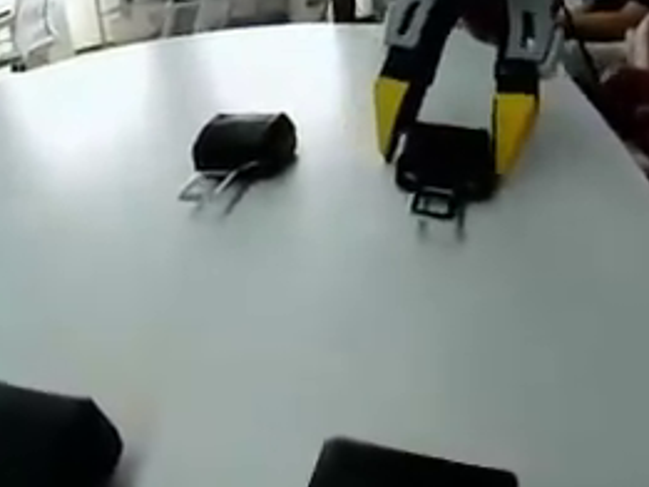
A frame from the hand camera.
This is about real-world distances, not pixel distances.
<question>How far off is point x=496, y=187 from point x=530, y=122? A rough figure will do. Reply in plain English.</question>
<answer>The real-world distance between point x=530, y=122 and point x=496, y=187 is approximately 4 centimetres.</answer>
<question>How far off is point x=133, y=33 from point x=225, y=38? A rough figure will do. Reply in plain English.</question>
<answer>The real-world distance between point x=225, y=38 and point x=133, y=33 is approximately 465 centimetres.</answer>
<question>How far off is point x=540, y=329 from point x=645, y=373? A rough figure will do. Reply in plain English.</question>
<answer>The real-world distance between point x=645, y=373 and point x=540, y=329 is approximately 4 centimetres.</answer>
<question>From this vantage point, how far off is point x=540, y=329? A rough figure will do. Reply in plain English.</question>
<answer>Point x=540, y=329 is at a depth of 19 centimetres.</answer>
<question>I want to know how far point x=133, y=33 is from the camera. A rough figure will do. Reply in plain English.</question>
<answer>In camera coordinates, point x=133, y=33 has a depth of 457 centimetres.</answer>
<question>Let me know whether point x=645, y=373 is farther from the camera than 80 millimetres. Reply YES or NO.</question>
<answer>YES</answer>
